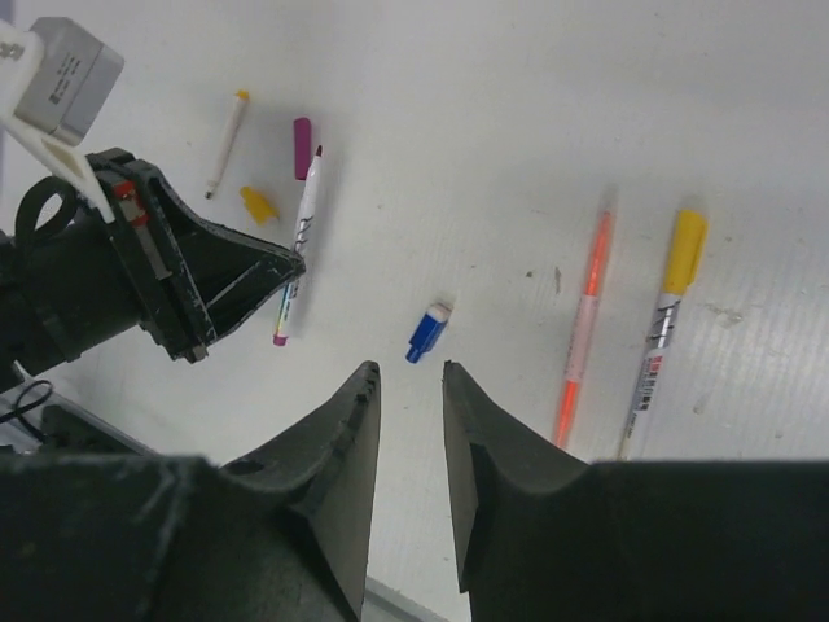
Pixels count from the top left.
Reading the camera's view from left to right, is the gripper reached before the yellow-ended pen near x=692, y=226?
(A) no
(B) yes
(B)
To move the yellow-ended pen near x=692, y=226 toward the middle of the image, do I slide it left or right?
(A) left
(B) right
(A)
